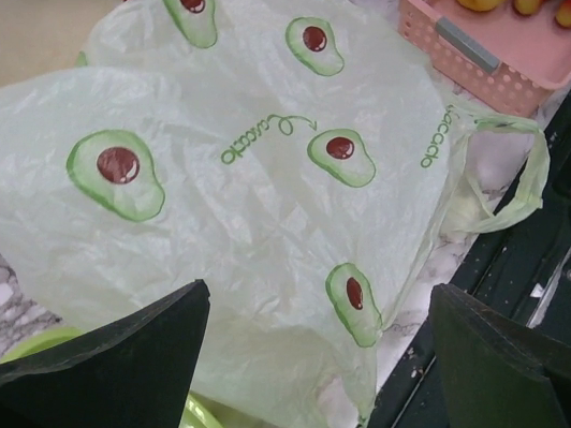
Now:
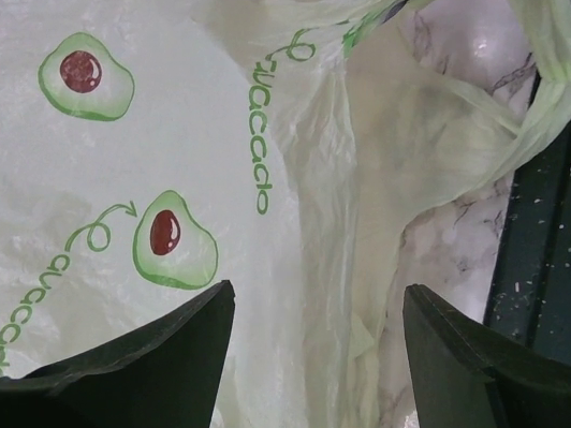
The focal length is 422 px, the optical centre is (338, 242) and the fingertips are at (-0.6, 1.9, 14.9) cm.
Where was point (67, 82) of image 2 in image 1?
[304, 37]
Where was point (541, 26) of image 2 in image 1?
[533, 171]
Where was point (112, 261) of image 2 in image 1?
[291, 143]
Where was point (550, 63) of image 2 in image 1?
[525, 190]
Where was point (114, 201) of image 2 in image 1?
[301, 114]
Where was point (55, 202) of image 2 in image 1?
[262, 90]
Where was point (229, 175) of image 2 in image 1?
[407, 142]
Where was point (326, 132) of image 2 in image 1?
[461, 153]
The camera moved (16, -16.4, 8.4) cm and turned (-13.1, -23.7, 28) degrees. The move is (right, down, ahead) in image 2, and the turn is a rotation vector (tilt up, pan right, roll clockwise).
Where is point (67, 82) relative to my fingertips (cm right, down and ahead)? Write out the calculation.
Match in image 1: (304, 37)
Lens distortion: small
Corrected for the turn = (304, 37) rotated by (13.1, 23.7, -28) degrees = (349, -94)
Parallax in x = 349 - 67 = 282 px
Pixels from centre = 349 - 338 = 11 px
Depth = (focal length * move right - pixels from centre * move ahead) / parallax = (422 * 16 - 11 * 8.4) / 282 = (6752 - 92.4) / 282 = 6659.6 / 282 = 23.6 cm
Right of the camera: about -15.4 cm
Down from the camera: about -9.1 cm
From the fingertips = (right, down, depth) - fingertips = (-15.4, -9.1, 23.6) - (-0.6, 1.9, 14.9) = (-14.8, -11.0, 8.7) cm
Between the fingers? no
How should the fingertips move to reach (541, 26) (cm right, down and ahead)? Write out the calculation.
Match in image 1: (533, 171)
Lens distortion: small
Corrected for the turn = (533, 171) rotated by (13.1, 23.7, -28) degrees = (725, -161)
Parallax in y = -161 - 26 = -187 px
Pixels from centre = -161 - 242 = -403 px
Depth = (focal length * move down - pixels from centre * move ahead) / parallax = (422 * (-16.4) - (-403) * 8.4) / (-187) = (-6920.8 - (-3385.2)) / (-187) = -3535.6 / (-187) = 18.9 cm
Right of the camera: about 9.2 cm
Down from the camera: about -9.8 cm
From the fingertips = (right, down, depth) - fingertips = (9.2, -9.8, 18.9) - (-0.6, 1.9, 14.9) = (9.8, -11.7, 4.0) cm
Between the fingers? no
